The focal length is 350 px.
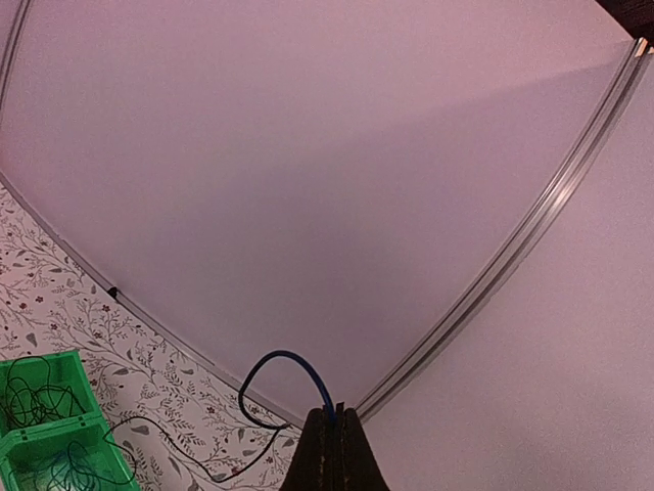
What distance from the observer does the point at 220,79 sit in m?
0.494

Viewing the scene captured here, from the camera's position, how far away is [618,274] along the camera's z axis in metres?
0.256

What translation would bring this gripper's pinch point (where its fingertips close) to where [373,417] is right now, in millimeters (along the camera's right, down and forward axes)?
(83, 274, 499)

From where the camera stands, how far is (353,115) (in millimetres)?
473

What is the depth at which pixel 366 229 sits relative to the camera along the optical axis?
1.715ft

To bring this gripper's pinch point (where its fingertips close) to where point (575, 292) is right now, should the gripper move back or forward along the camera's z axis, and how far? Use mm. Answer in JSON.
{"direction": "forward", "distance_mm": 215}

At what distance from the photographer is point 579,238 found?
13.68 inches

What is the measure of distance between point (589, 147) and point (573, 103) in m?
0.068

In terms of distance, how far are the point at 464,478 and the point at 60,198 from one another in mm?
915

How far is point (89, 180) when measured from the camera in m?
0.608

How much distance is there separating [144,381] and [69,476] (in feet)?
0.772

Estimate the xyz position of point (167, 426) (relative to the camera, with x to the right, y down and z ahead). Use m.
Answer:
(-0.275, 0.312, 0.494)

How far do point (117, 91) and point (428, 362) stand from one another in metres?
0.748

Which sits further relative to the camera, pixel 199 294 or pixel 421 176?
pixel 199 294

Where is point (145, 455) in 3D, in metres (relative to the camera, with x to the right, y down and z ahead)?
(-0.289, 0.336, 0.427)

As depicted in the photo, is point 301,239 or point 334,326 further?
point 334,326

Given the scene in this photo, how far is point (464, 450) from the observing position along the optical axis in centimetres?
32.1

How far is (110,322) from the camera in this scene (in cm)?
59.1

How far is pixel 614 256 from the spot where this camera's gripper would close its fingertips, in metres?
0.346

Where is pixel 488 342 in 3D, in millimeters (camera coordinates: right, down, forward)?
(215, 133, 421)

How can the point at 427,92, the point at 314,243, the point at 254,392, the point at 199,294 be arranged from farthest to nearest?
1. the point at 254,392
2. the point at 199,294
3. the point at 314,243
4. the point at 427,92

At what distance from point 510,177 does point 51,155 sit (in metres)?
0.927

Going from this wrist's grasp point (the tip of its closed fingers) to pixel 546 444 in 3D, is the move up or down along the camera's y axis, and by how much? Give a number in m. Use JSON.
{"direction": "down", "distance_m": 0.122}

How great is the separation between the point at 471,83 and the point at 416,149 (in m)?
0.127

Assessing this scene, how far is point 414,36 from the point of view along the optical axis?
16.48 inches

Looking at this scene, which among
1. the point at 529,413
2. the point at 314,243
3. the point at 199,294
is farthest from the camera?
the point at 199,294
